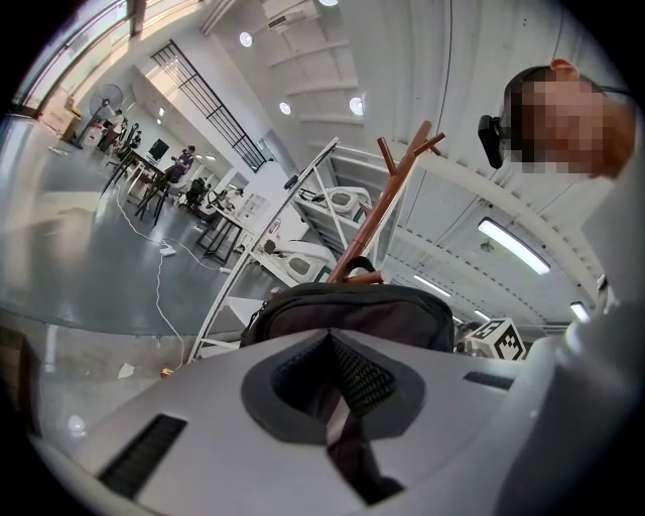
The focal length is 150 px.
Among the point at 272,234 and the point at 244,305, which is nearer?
the point at 244,305

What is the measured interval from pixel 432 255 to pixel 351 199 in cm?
330.4

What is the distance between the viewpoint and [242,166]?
17.098 feet

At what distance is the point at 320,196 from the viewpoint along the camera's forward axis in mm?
906

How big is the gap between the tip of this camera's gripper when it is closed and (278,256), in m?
0.829

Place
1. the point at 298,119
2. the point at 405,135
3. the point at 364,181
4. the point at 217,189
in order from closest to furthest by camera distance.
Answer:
1. the point at 364,181
2. the point at 405,135
3. the point at 298,119
4. the point at 217,189

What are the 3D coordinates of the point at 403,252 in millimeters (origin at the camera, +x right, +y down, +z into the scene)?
(2227, -109, 4063)

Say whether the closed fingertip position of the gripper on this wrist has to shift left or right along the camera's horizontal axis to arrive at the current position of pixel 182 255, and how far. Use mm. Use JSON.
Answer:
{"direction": "left", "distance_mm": 1904}

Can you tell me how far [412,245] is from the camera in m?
3.347

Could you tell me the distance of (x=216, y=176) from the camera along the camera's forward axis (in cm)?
493.2

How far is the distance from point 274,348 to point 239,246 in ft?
16.386

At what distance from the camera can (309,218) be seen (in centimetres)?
113.8

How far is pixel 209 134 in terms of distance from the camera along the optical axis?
11.836 ft

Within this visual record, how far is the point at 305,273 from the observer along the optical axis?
786 millimetres

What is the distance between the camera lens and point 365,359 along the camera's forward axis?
7.0cm

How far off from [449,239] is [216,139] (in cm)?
744.6

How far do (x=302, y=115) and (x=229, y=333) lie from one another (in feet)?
17.347

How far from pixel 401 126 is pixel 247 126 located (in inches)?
234.27

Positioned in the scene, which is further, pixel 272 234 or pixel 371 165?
pixel 272 234

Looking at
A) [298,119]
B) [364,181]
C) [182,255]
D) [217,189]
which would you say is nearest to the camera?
[364,181]

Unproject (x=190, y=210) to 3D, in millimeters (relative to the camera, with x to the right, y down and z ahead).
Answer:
(-4382, -1509, 3909)

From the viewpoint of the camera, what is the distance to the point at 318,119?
3275 mm

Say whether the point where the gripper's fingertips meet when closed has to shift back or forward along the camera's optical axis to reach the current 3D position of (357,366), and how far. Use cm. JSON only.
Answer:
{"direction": "back", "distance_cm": 3.4}

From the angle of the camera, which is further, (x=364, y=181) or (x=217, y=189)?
(x=217, y=189)

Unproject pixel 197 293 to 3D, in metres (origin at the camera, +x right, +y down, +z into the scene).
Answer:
(-1.258, 0.369, 1.213)

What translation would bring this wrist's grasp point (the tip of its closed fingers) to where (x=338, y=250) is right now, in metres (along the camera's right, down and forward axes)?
(0.125, -0.115, 1.471)

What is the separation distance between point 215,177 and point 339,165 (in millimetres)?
6436
